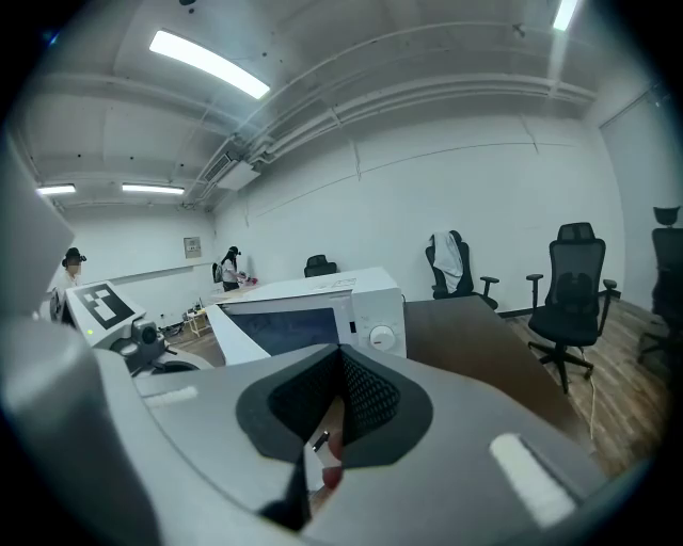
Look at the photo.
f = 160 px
- Need the closer of the spot at pixel 414,154 and the spot at pixel 211,218 to the camera.
= spot at pixel 414,154
- Tell me the distance from the camera to the spot at pixel 363,256. Use meters. No need to be exact. Digits only.
= 2.1
- How far do you reckon the spot at pixel 363,256 is from the spot at pixel 342,180? Use meters. No need to be exact. Digits only.
= 1.1
- Farther one, the spot at pixel 342,180 or the spot at pixel 453,165?
= spot at pixel 342,180
- Work out which of the spot at pixel 410,237 and the spot at pixel 306,258 is closer to the camera.
= spot at pixel 410,237
